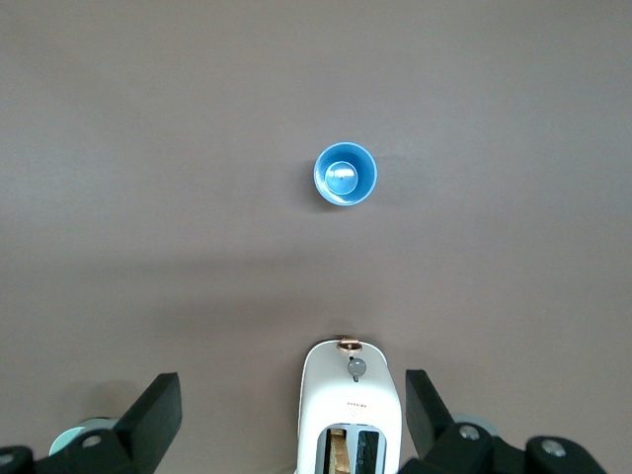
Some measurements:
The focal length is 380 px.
[INFO] lens-to-spot at pixel 264,27 distance (cm): 58.4
[INFO] the spot at pixel 255,391 distance from the spot at pixel 130,214 (cm): 36.0
[INFO] the spot at pixel 255,391 distance from lens (cm): 64.9
[INFO] distance from camera to the spot at pixel 130,214 (cm): 62.0
